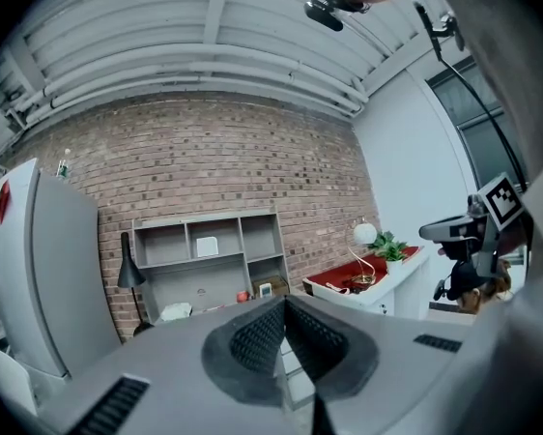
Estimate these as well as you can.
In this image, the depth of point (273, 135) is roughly 125.5 cm.
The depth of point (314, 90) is 121.7 cm.
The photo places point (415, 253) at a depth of 94.6 cm.
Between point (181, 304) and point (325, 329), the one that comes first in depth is point (325, 329).
